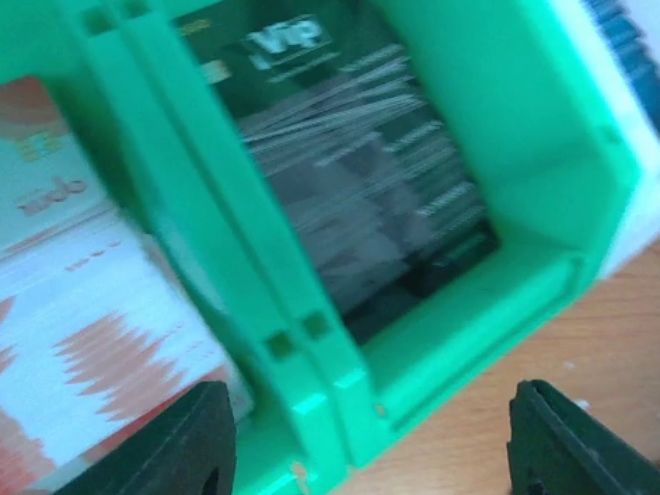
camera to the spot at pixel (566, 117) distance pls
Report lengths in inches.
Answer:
6.9 in.
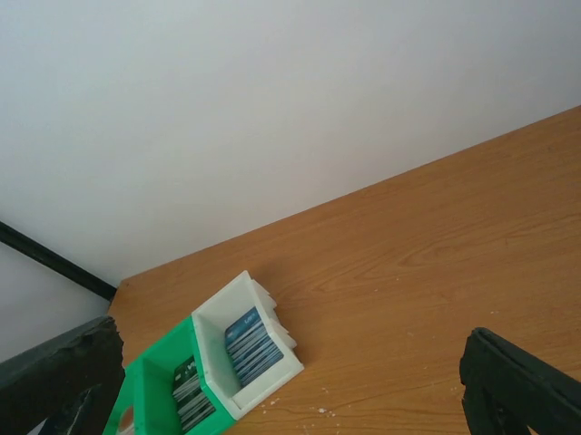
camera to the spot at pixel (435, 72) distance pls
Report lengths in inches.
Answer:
20.5 in.
